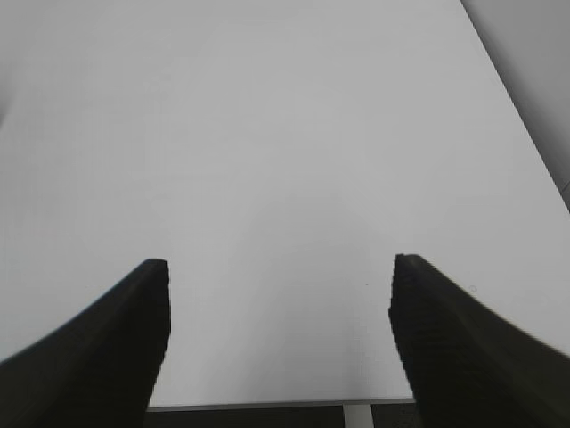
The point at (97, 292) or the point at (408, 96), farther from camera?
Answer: The point at (408, 96).
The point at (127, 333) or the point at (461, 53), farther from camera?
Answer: The point at (461, 53).
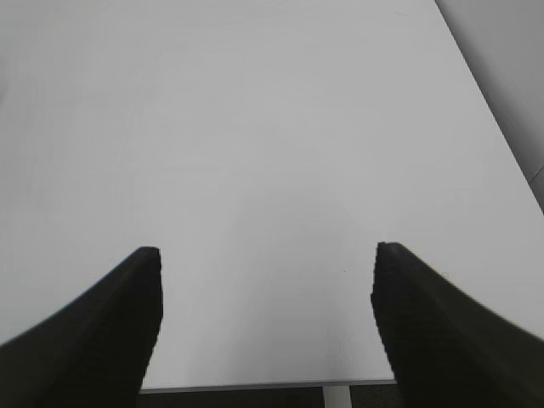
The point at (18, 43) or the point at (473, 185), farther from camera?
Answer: The point at (18, 43).
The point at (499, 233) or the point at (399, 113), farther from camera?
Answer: The point at (399, 113).
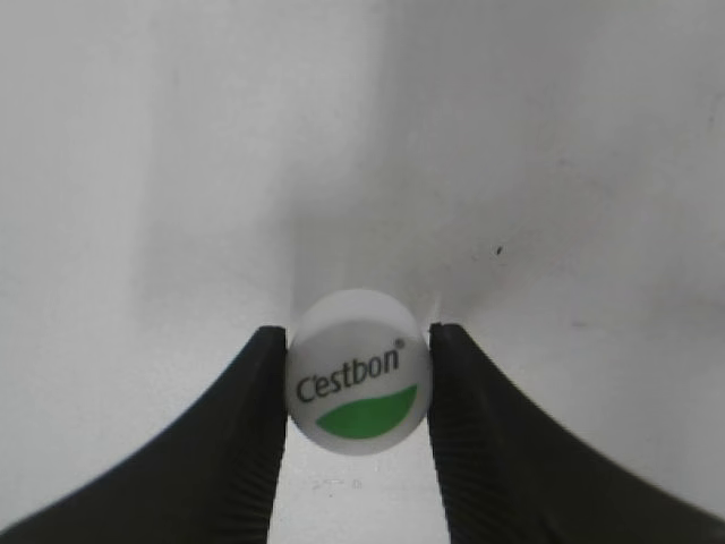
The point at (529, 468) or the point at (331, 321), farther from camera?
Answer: The point at (331, 321).
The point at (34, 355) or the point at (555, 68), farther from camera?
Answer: The point at (34, 355).
